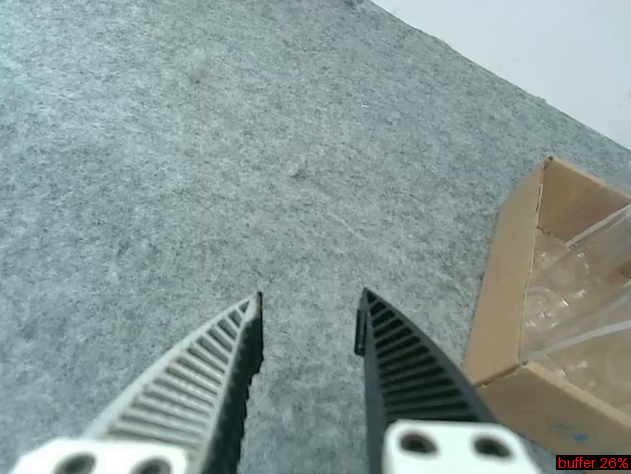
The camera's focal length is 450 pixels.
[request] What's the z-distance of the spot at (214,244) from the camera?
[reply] 26.7 centimetres
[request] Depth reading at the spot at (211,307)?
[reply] 25.0 centimetres
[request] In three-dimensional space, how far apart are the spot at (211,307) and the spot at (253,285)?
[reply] 2.8 centimetres
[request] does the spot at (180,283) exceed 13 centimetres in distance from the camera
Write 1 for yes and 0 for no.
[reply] 1
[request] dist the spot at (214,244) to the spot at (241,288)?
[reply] 3.2 centimetres
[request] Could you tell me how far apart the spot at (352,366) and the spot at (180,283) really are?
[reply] 10.8 centimetres
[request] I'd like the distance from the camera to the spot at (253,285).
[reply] 26.3 centimetres
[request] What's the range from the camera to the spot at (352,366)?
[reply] 25.5 centimetres
